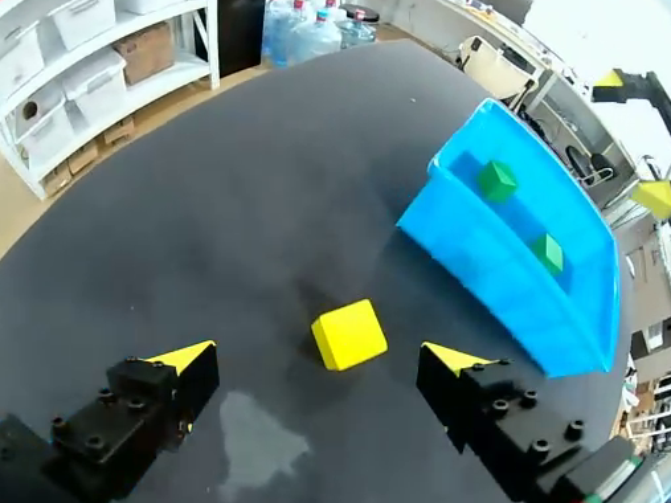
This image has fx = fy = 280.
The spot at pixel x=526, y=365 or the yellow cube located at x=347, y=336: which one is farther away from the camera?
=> The spot at pixel x=526, y=365
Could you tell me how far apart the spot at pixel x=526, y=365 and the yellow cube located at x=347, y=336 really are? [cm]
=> About 18.3 cm
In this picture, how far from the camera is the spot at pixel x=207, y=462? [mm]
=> About 117 mm
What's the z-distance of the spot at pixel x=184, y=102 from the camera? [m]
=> About 1.148 m
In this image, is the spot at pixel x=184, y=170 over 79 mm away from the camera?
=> Yes
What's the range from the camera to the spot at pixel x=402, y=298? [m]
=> About 0.192 m
